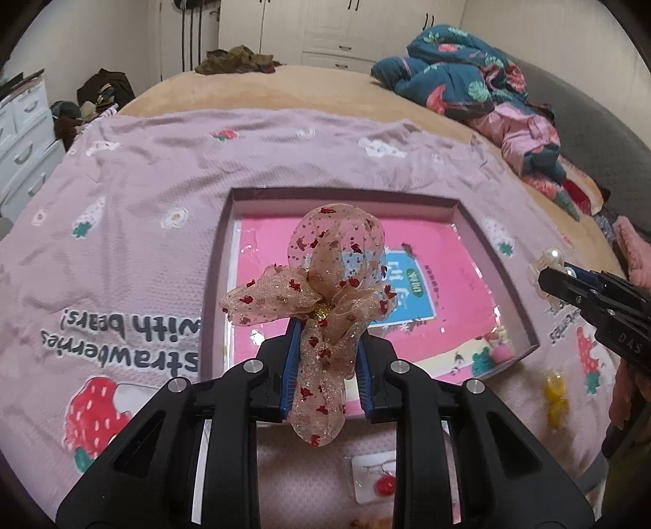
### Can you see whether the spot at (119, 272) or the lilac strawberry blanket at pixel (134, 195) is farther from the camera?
lilac strawberry blanket at pixel (134, 195)

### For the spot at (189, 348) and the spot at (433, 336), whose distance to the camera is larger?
spot at (433, 336)

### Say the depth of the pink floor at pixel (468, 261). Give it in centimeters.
28.9

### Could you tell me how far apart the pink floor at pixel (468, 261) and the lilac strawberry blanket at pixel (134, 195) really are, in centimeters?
45.0

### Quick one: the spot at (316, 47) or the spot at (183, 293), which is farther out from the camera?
spot at (316, 47)

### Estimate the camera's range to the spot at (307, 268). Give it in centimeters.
11.3

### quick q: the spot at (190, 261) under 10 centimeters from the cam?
no

